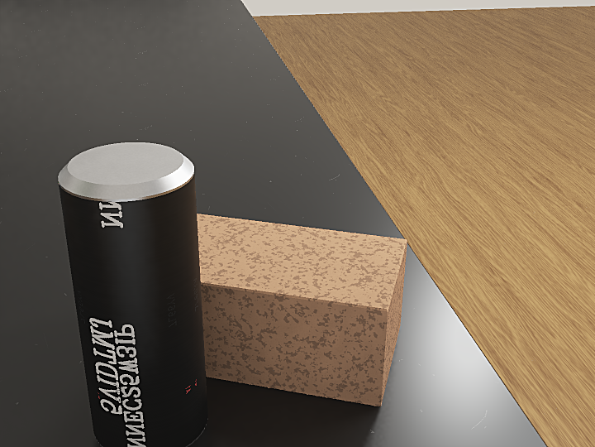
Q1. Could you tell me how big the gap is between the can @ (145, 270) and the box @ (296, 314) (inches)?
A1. 0.6 in

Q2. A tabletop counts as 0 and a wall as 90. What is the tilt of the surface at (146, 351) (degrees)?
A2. 90°

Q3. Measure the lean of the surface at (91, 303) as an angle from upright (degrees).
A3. 0°

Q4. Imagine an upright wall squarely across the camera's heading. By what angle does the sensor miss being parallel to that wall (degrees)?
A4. 26°

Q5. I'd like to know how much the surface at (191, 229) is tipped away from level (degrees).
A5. 90°

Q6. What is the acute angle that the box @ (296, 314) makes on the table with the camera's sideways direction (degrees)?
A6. 14°

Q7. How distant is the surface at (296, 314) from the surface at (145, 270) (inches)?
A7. 3.7 in

